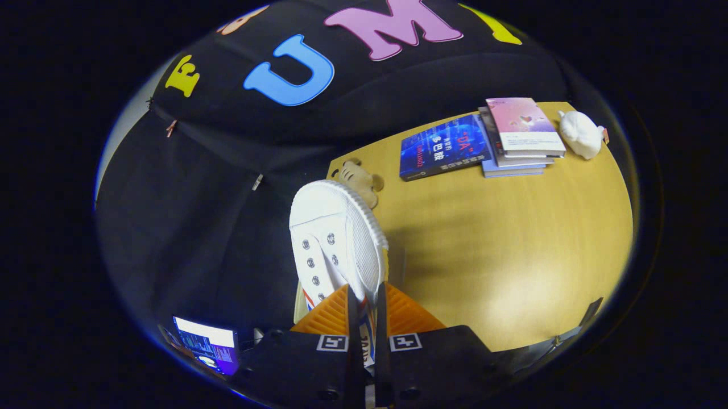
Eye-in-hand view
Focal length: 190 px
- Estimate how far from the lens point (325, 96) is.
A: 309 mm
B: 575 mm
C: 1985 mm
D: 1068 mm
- B
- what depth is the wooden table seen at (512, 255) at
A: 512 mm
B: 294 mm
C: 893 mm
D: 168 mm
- B
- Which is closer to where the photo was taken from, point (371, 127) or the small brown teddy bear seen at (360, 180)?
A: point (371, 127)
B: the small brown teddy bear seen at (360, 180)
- B
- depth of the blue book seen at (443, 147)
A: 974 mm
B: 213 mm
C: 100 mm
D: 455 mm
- D
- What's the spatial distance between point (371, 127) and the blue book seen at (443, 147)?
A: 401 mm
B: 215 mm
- A
